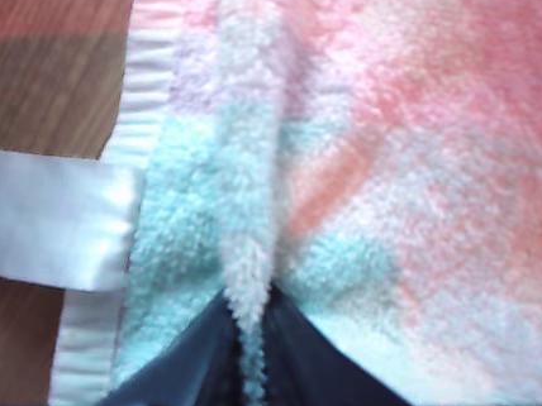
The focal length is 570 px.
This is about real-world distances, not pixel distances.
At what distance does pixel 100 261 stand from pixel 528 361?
0.316ft

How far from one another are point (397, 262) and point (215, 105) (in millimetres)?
55

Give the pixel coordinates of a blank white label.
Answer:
(46, 216)

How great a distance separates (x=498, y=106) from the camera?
0.445 ft

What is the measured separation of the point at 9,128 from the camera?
5.47 inches

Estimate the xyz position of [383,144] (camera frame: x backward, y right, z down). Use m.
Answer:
(-0.135, 0.026, -0.014)

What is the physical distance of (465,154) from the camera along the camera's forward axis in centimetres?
13.4

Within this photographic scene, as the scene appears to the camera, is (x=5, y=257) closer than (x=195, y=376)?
No

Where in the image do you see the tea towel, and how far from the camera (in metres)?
(426,114), 0.135 metres

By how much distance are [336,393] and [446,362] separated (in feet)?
0.18

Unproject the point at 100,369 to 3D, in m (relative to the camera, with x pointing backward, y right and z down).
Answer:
(-0.132, -0.039, 0.038)

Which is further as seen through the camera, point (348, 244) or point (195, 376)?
point (348, 244)

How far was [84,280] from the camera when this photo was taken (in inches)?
4.95

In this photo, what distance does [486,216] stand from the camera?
134 millimetres

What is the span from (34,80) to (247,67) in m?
0.05

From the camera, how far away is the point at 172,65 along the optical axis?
0.14 m

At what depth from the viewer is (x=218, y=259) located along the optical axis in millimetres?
131

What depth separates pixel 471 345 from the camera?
132mm
